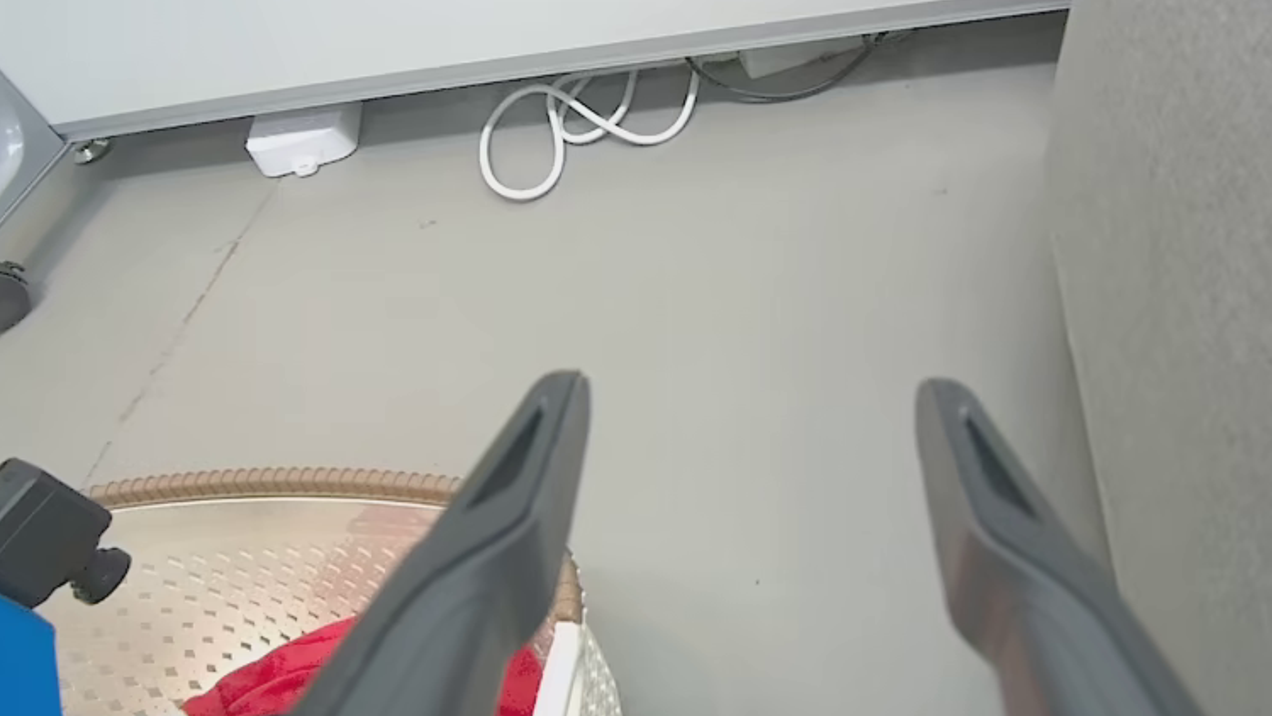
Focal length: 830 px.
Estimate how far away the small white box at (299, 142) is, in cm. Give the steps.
Actual span ≈ 9.8 cm
Edges: (248, 149), (356, 136)
Span in the image = √((356 − 248)² + (149 − 136)²) = 109 px
Distance from the camera = focal length × actual span ÷ span in the image = 830 × 9.8 ÷ 109 = 74.6 cm
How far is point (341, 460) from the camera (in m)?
0.553
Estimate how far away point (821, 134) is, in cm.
68.9
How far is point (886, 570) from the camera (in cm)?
45.1
